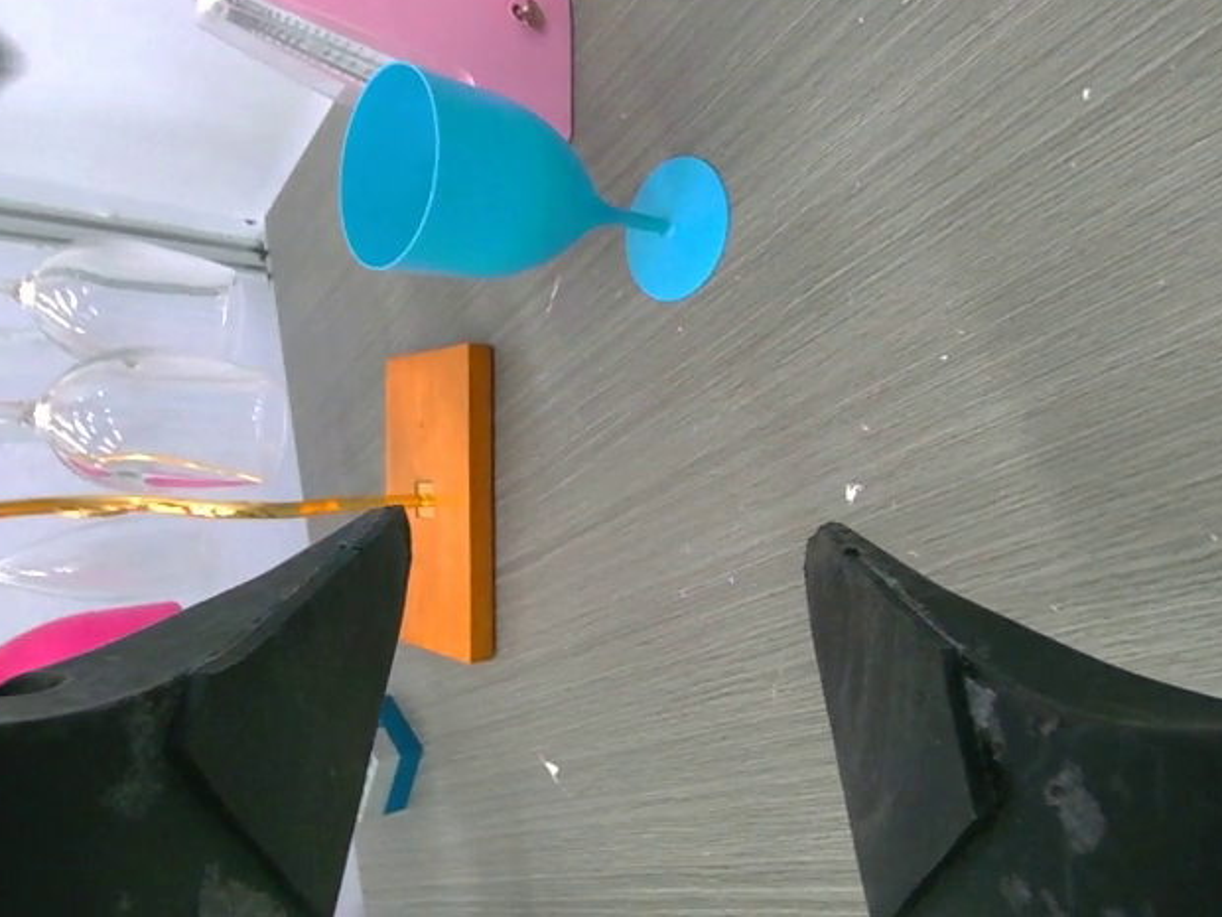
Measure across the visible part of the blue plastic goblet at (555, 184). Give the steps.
True span ~ 18.4 cm
Edges: (341, 161), (729, 203)
Span in pixels = sqrt((729 - 341)**2 + (203 - 161)**2) = 390 px
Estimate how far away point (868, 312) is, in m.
0.36
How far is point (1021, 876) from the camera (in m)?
0.07
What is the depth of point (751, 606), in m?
0.41
